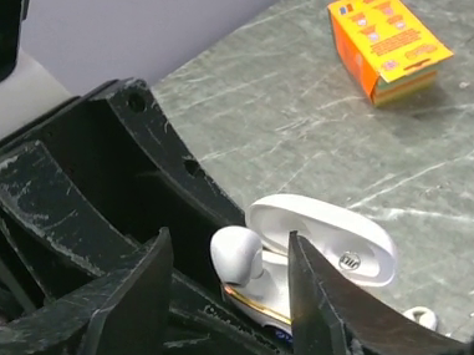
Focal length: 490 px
(1) how much left or right till im lined up with the orange carton at x=387, y=49
Solution: Probably 149 mm right.
(2) Robot self-check: advance 200 mm in gripper direction; still short of the orange carton at x=387, y=49?
Solution: Yes.
